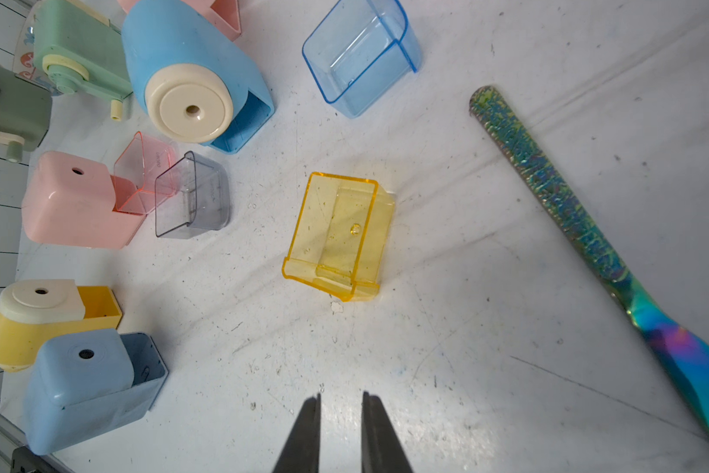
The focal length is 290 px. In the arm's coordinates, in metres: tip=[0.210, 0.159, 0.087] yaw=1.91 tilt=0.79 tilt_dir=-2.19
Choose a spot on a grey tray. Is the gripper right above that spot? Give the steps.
Grey tray: at (193, 195)
Where the gripper would land: (411, 367)
Gap right in the picture ≈ -0.163 m
Gap up in the picture ≈ 0.107 m
Picture right, in the arm's axes = (cos(yaw), sin(yaw)) = (cos(1.91), sin(1.91)) = (-0.333, 0.943)
Picture up, in the arm's axes = (-sin(yaw), cos(yaw)) = (-0.943, -0.333)
Move = gap right · picture right + gap up · picture up = -0.163 · (-0.333, 0.943) + 0.107 · (-0.943, -0.333) = (-0.047, -0.189) m
Goal = tip + move = (0.210, 0.159) + (-0.047, -0.189) = (0.163, -0.030) m
Length of the move = √((-0.047)² + (-0.189)²) = 0.195 m
Lined up (within 0.02 m)? 0.195 ≥ 0.02, so no
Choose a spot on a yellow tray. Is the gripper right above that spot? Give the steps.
Yellow tray: at (341, 236)
Where the gripper would land: (411, 367)
Gap right in the picture ≈ -0.043 m
Gap up in the picture ≈ 0.071 m
Picture right, in the arm's axes = (cos(yaw), sin(yaw)) = (cos(1.91), sin(1.91)) = (-0.333, 0.943)
Picture up, in the arm's axes = (-sin(yaw), cos(yaw)) = (-0.943, -0.333)
Move = gap right · picture right + gap up · picture up = -0.043 · (-0.333, 0.943) + 0.071 · (-0.943, -0.333) = (-0.053, -0.064) m
Goal = tip + move = (0.210, 0.159) + (-0.053, -0.064) = (0.157, 0.095) m
Length of the move = √((-0.053)² + (-0.064)²) = 0.083 m
Lined up (within 0.02 m)? 0.083 ≥ 0.02, so no
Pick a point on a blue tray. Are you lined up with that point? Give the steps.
Blue tray: at (361, 51)
Where the gripper would land: (411, 367)
Gap right in the picture ≈ -0.026 m
Gap up in the picture ≈ 0.188 m
Picture right, in the arm's axes = (cos(yaw), sin(yaw)) = (cos(1.91), sin(1.91)) = (-0.333, 0.943)
Picture up, in the arm's axes = (-sin(yaw), cos(yaw)) = (-0.943, -0.333)
Move = gap right · picture right + gap up · picture up = -0.026 · (-0.333, 0.943) + 0.188 · (-0.943, -0.333) = (-0.169, -0.087) m
Goal = tip + move = (0.210, 0.159) + (-0.169, -0.087) = (0.041, 0.072) m
Length of the move = √((-0.169)² + (-0.087)²) = 0.190 m
Lined up (within 0.02 m)? 0.190 ≥ 0.02, so no
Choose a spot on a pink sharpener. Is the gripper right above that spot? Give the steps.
Pink sharpener: at (72, 203)
Where the gripper would land: (411, 367)
Gap right in the picture ≈ -0.269 m
Gap up in the picture ≈ 0.107 m
Picture right, in the arm's axes = (cos(yaw), sin(yaw)) = (cos(1.91), sin(1.91)) = (-0.333, 0.943)
Picture up, in the arm's axes = (-sin(yaw), cos(yaw)) = (-0.943, -0.333)
Move = gap right · picture right + gap up · picture up = -0.269 · (-0.333, 0.943) + 0.107 · (-0.943, -0.333) = (-0.011, -0.289) m
Goal = tip + move = (0.210, 0.159) + (-0.011, -0.289) = (0.199, -0.130) m
Length of the move = √((-0.011)² + (-0.289)²) = 0.289 m
Lined up (within 0.02 m)? 0.289 ≥ 0.02, so no
